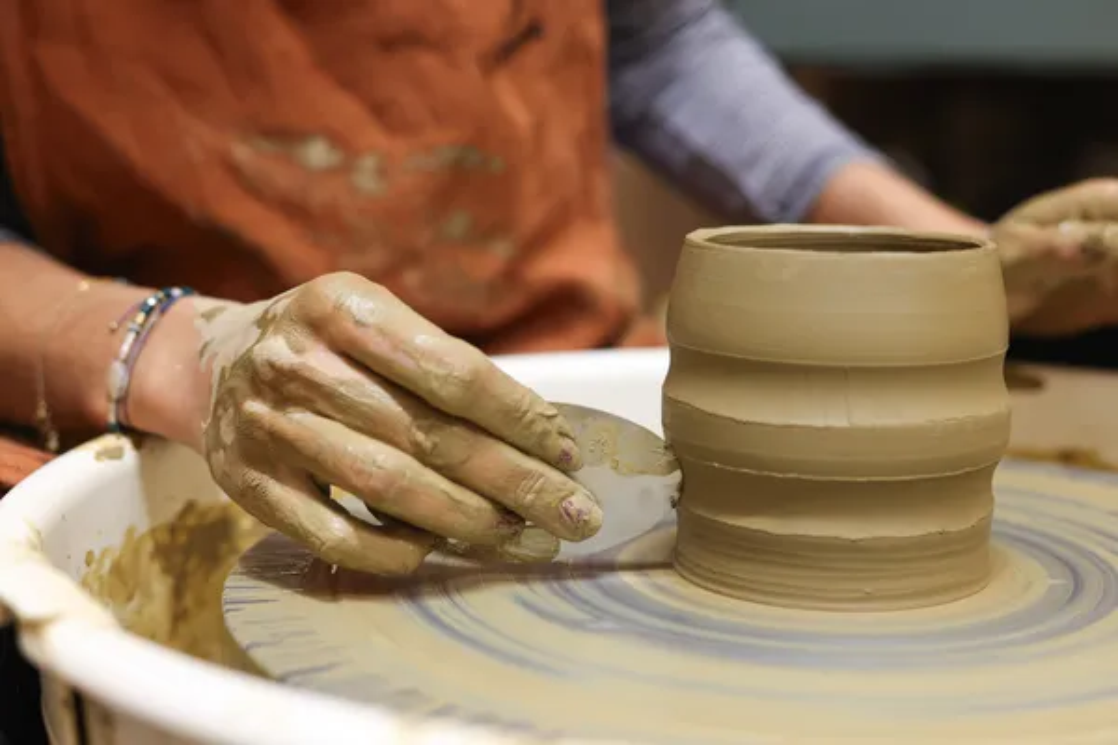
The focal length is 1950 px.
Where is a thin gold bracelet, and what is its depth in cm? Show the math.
Pixel: (41, 373)
Edges: (43, 446), (79, 282)
Size in the image = sqrt((79 - 43)**2 + (446 - 282)**2) = 168 px
Actual size ~ 6.8 cm
Depth = focal length * actual size / size in the image = 1950 * 6.8 / 168 = 78.9 cm
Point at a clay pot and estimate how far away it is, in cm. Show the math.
Pixel: (835, 412)
Edges: (828, 230), (846, 606)
Size in the image = sqrt((846 - 828)**2 + (606 - 230)**2) = 376 px
Actual size ~ 12.1 cm
Depth = focal length * actual size / size in the image = 1950 * 12.1 / 376 = 62.8 cm
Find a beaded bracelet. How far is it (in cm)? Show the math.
Pixel: (135, 349)
Edges: (109, 429), (161, 289)
Size in the image = sqrt((161 - 109)**2 + (429 - 289)**2) = 149 px
Actual size ~ 5.6 cm
Depth = focal length * actual size / size in the image = 1950 * 5.6 / 149 = 73.3 cm
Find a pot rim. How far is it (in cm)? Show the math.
Pixel: (839, 243)
Edges: (686, 239), (992, 246)
Size in the image = sqrt((992 - 686)**2 + (246 - 239)**2) = 306 px
Actual size ~ 10.8 cm
Depth = focal length * actual size / size in the image = 1950 * 10.8 / 306 = 68.8 cm
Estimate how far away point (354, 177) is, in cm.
89.3
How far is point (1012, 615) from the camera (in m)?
0.625
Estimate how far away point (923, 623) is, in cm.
61.8
